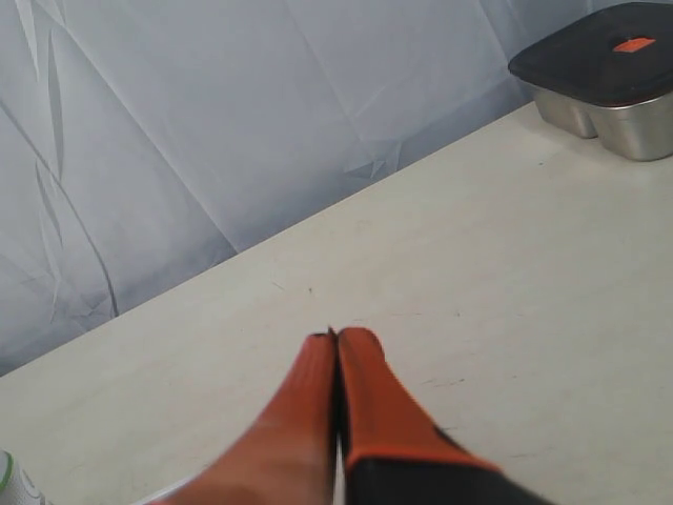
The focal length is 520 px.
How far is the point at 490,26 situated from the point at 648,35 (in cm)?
21.8

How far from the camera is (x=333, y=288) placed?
1.761 feet

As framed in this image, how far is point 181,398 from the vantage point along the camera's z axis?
1.653ft

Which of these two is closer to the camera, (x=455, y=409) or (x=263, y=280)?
(x=455, y=409)

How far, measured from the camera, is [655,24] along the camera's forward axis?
20.10 inches

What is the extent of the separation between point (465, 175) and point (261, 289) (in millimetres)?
273

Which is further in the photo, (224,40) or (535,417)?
(224,40)

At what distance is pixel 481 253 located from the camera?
1.547 ft

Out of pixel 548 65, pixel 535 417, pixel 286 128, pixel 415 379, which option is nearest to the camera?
pixel 535 417

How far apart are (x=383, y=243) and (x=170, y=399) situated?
26.7 cm

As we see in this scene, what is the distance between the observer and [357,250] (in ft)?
1.895

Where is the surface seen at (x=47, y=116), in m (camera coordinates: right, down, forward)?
(-0.364, -0.146, 0.663)

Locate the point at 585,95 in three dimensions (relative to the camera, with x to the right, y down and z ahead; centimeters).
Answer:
(22.5, -12.2, 47.0)

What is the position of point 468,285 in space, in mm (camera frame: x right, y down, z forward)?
(114, 47, 444)

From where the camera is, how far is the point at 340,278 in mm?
547

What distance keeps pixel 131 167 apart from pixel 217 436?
16.29 inches

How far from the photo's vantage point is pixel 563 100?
20.53 inches

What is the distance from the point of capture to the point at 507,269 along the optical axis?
1.435ft

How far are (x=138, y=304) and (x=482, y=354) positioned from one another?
59.9 centimetres

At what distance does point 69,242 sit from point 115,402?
0.962ft

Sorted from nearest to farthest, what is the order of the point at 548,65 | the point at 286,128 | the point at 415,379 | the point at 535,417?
the point at 535,417 < the point at 415,379 < the point at 548,65 < the point at 286,128

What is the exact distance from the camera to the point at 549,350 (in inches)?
13.88

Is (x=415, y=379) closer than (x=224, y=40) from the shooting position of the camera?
Yes
